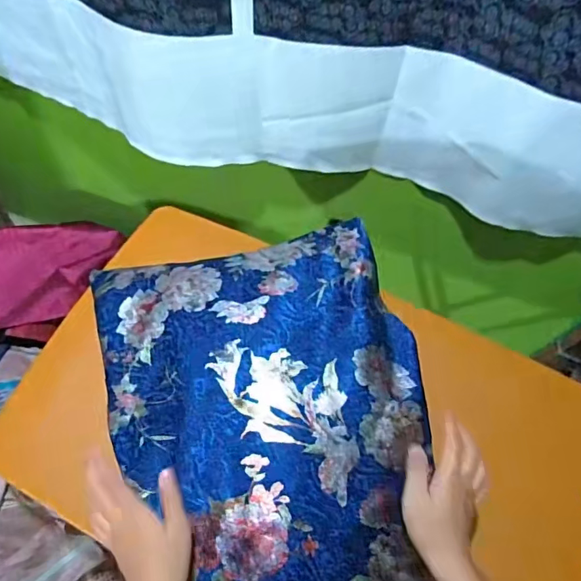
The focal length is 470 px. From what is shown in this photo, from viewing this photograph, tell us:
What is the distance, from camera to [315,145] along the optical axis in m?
0.911

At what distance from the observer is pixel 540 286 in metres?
1.052

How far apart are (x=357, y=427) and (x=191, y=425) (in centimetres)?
16.6

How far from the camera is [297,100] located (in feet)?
2.842

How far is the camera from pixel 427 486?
16.56 inches

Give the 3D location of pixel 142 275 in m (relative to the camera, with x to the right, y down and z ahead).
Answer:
(-0.184, -0.013, 0.582)

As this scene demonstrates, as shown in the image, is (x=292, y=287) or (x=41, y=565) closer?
(x=292, y=287)

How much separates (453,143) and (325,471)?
0.635 meters

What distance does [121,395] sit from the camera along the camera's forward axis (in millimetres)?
486

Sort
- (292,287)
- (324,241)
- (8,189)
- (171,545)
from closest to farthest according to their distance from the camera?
1. (171,545)
2. (292,287)
3. (324,241)
4. (8,189)

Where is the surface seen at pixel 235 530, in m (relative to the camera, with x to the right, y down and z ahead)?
(-0.052, 0.224, 0.401)

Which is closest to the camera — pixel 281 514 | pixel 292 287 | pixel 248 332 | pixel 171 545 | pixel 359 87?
pixel 171 545

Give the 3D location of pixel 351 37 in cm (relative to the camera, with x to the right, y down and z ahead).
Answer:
(7.8, -33.6, 75.8)

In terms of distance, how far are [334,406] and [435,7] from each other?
54.6 cm

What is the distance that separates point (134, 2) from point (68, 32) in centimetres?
20.9

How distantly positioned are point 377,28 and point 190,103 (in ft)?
1.047

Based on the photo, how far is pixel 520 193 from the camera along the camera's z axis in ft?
2.912

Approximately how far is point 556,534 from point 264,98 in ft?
2.575

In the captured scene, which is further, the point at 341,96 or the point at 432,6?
the point at 341,96

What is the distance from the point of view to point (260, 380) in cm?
47.5

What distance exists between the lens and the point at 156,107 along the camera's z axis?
2.911 ft

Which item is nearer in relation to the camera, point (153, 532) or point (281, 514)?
point (153, 532)

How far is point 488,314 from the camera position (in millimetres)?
1178
